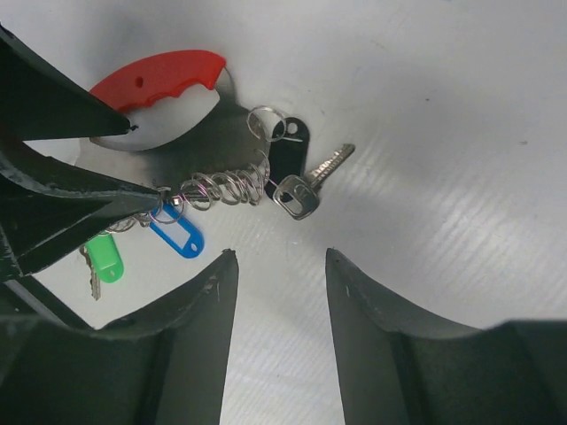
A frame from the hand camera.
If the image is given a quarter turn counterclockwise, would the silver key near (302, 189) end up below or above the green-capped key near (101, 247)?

above

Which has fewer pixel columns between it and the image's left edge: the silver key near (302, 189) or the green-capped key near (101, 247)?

the green-capped key

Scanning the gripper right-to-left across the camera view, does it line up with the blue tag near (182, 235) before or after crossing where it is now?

after

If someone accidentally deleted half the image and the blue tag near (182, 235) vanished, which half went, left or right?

left

